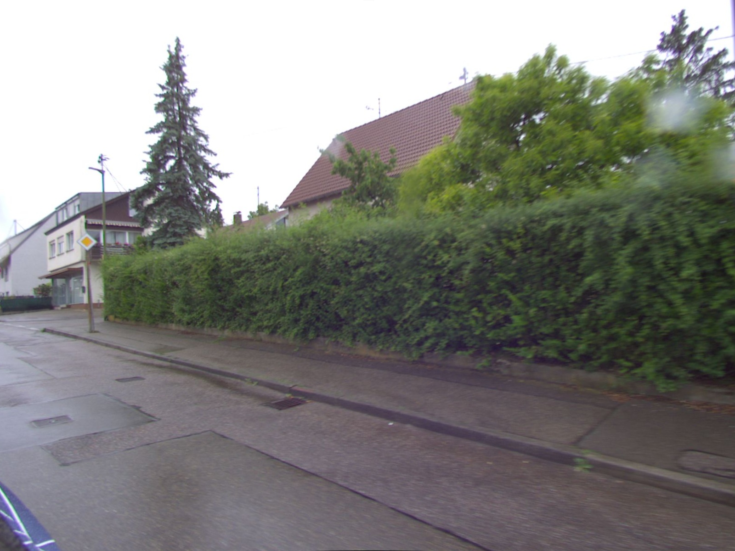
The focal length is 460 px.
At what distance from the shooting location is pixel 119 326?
16179 millimetres

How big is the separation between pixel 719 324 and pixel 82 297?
39.5m

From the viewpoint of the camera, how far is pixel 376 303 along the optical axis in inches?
308

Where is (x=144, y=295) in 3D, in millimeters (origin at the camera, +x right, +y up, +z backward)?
(-7451, -665, -15365)

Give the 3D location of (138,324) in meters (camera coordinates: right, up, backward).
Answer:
(-8.00, -1.68, -16.13)

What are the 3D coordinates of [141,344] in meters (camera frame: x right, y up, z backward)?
(-5.58, -1.65, -11.37)

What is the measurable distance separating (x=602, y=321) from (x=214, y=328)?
9.73 meters

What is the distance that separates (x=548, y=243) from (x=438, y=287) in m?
1.80

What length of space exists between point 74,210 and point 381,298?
3714 centimetres

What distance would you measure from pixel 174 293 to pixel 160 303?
1.04m

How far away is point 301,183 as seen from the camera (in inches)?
977

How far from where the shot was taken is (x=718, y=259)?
463 cm

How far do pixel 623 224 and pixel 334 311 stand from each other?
5.12 meters

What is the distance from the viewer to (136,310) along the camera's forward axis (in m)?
15.9

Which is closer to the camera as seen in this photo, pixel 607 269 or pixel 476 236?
pixel 607 269

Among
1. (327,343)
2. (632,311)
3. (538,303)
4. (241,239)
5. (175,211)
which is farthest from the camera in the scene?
(175,211)

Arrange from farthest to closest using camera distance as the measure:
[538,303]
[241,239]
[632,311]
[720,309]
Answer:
[241,239], [538,303], [632,311], [720,309]

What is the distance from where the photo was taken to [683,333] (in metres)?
4.98

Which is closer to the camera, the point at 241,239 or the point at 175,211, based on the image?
the point at 241,239

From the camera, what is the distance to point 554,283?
6019 millimetres

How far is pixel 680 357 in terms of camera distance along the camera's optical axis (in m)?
4.92

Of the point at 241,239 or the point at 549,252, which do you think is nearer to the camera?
the point at 549,252

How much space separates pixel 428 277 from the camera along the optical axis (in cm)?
710
